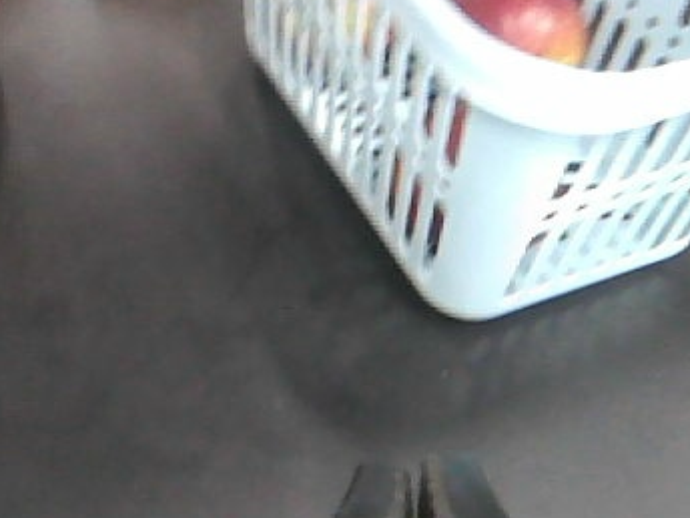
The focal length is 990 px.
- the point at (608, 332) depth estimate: 0.436 m
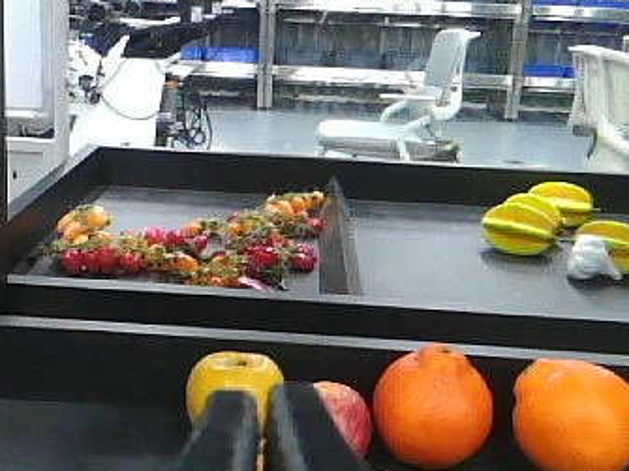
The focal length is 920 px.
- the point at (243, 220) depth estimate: 1.275 m
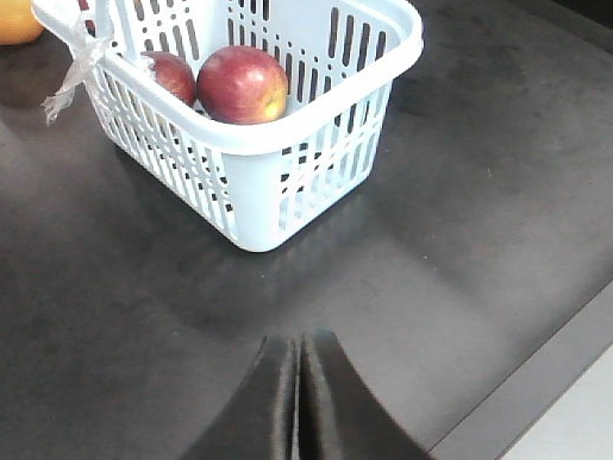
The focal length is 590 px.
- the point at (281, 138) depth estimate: 0.349 m
